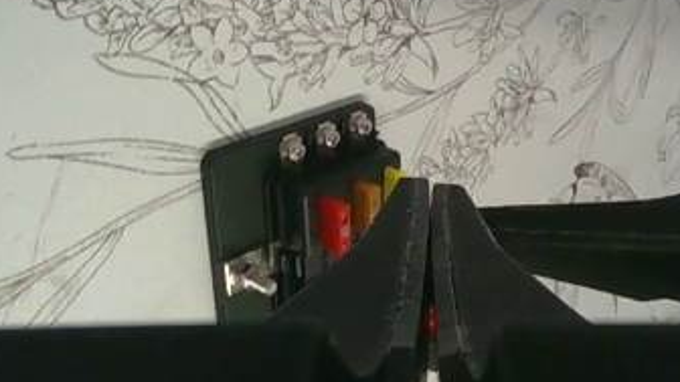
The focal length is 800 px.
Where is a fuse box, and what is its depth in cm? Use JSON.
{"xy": [298, 188], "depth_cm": 25.5}
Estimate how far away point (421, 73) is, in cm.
31.4
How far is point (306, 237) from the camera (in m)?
0.26
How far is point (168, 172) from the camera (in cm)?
23.6
